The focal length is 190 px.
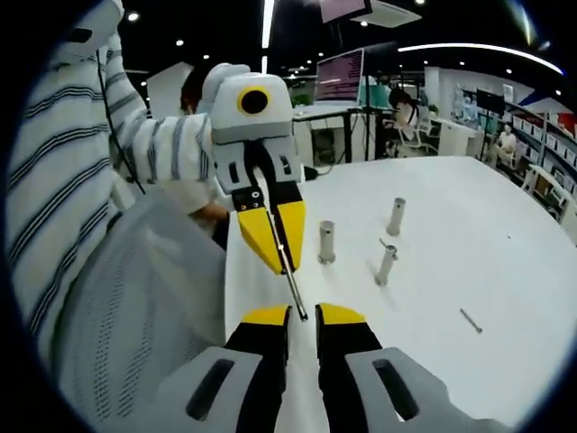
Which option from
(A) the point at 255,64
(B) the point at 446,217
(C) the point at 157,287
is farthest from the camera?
(A) the point at 255,64

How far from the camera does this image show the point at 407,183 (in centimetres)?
45.6

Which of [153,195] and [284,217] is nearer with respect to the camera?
[284,217]

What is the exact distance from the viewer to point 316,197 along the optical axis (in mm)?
433

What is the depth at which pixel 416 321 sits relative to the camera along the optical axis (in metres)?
0.176

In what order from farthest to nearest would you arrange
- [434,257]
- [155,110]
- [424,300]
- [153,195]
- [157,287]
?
[155,110], [434,257], [153,195], [424,300], [157,287]

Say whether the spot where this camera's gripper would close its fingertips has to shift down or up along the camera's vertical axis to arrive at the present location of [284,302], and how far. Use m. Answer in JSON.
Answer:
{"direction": "down", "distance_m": 0.043}

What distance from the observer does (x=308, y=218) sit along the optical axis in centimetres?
37.1

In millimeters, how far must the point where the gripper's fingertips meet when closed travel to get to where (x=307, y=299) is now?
111

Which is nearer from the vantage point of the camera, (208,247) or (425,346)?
(425,346)

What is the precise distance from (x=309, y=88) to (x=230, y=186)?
534.3 cm

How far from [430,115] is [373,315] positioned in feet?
13.126

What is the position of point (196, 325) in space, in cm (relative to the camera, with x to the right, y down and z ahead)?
(-13.0, 13.5, 19.4)

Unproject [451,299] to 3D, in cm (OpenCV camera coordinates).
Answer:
(21.3, 10.9, 18.4)

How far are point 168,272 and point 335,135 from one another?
2419mm

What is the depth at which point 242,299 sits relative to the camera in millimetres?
235

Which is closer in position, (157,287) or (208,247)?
(157,287)

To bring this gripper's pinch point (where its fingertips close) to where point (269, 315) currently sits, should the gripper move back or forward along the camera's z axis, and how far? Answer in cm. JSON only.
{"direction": "back", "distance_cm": 3.7}

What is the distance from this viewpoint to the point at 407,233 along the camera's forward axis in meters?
0.305

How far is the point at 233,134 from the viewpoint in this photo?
0.156 meters

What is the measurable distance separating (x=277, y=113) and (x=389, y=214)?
0.989 feet

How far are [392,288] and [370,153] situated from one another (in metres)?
2.166

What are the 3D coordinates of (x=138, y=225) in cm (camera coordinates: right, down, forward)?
(-20.7, 0.6, 18.4)

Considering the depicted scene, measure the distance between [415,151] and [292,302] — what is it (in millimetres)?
3225

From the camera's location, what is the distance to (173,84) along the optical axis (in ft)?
8.240

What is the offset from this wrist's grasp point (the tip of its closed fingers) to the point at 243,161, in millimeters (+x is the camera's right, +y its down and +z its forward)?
(-52, -114, 34)

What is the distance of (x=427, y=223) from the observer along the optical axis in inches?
12.49
